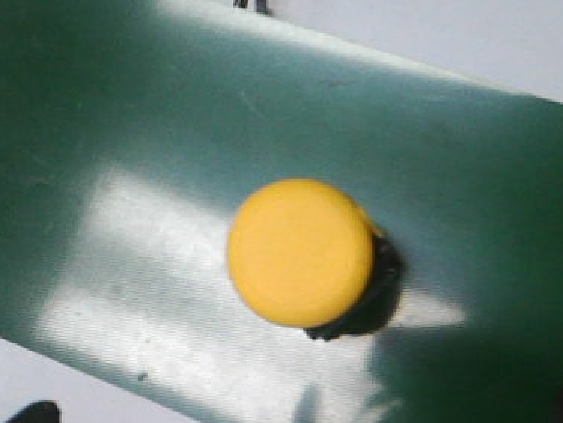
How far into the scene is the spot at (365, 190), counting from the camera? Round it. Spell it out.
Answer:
Ten inches
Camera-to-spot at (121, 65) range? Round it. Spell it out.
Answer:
Eleven inches
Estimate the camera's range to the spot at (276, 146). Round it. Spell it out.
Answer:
Eleven inches
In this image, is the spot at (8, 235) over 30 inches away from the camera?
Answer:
No
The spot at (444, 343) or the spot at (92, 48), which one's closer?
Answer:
The spot at (444, 343)
